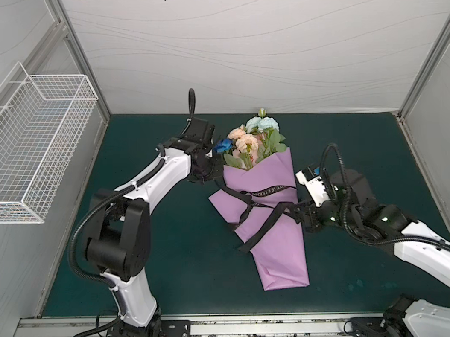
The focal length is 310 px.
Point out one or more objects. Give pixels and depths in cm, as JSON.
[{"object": "aluminium base rail", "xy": [251, 335], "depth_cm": 76.5}, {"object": "white wire basket", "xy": [30, 145], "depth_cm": 72.7}]
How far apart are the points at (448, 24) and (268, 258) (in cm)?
90.1
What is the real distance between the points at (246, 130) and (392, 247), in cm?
68.3
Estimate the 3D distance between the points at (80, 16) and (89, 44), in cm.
10.4
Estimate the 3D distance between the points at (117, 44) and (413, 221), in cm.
97.9
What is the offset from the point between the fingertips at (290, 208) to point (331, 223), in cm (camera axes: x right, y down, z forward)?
7.2, 0.8, -11.4
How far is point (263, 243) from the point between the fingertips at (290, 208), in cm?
14.0
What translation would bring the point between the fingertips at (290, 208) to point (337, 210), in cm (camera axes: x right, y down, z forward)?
8.0, -2.2, -12.8
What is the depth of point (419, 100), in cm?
119.8
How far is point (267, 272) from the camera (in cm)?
81.2
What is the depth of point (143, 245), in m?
0.507
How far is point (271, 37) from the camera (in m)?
1.013
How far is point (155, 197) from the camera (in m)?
0.548
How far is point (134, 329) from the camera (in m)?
0.633
